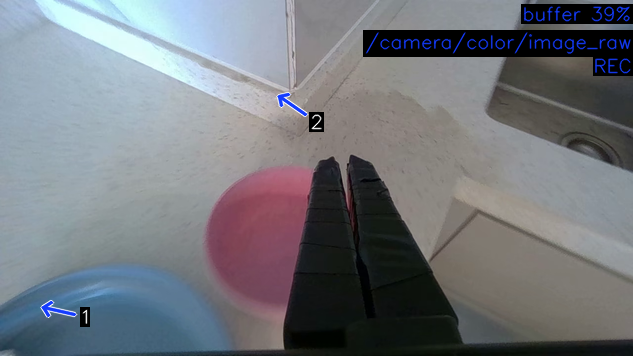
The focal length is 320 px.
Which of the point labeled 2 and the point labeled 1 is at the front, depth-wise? The point labeled 1, it seems.
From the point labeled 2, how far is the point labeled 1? My estimate is 10.6in.
